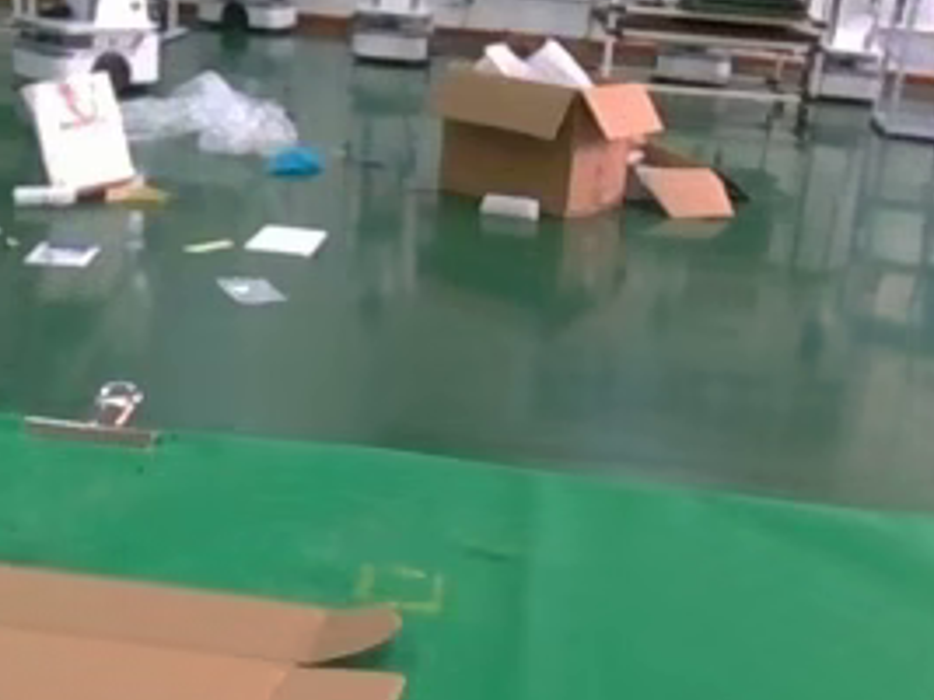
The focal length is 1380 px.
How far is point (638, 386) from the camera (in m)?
3.105
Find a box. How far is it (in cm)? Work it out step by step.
Position in the image: (540, 141)
Opposite edges: (441, 136), (626, 153)
Apparent size = sqrt((626 - 441)^2 + (153 - 136)^2) = 186 px
Real size ≈ 55.0 cm
Distance from the camera = focal length * real size / apparent size = 1380 * 55.0 / 186 = 408.1 cm
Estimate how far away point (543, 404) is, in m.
2.951
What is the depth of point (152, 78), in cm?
500.4
